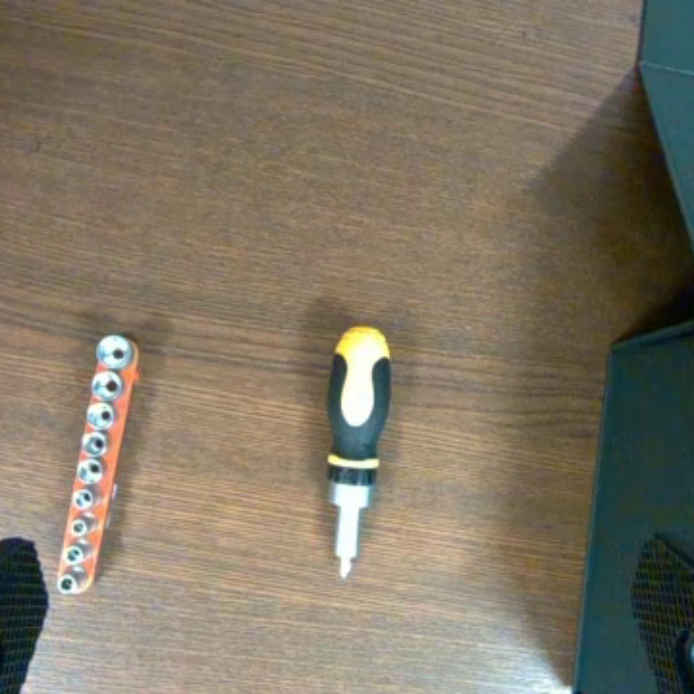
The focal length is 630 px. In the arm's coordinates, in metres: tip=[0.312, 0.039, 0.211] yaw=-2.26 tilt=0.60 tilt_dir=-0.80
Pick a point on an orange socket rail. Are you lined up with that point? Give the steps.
Orange socket rail: at (116, 374)
Going straight down, the gripper lands at: (305, 478)
Error right in the image ≈ -0.091 m
Error up in the image ≈ 0.049 m
Image right, in the arm's axes = (cos(yaw), sin(yaw)) = (cos(-2.26), sin(-2.26)) = (-0.636, -0.772)
Image up, in the arm's axes = (-sin(yaw), cos(yaw)) = (0.772, -0.636)
Move = error right × image right + error up × image up = -0.091 × (-0.636, -0.772) + 0.049 × (0.772, -0.636) = (0.096, 0.039) m
Goal = tip + move = (0.312, 0.039) + (0.096, 0.039) = (0.408, 0.078) m
Length of the move = √(0.096² + 0.039²) = 0.104 m
Lined up (within 0.02 m)? 0.104 ≥ 0.02, so no
